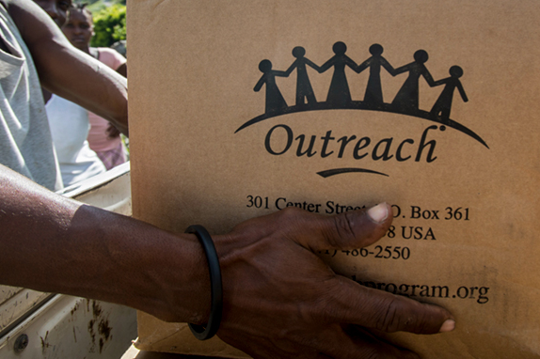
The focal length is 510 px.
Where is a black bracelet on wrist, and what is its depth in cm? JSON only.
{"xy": [214, 285], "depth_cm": 34.5}
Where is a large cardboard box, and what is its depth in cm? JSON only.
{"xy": [395, 132], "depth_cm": 36.8}
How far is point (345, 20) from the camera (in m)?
0.365
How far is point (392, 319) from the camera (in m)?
0.368
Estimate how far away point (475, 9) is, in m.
0.357
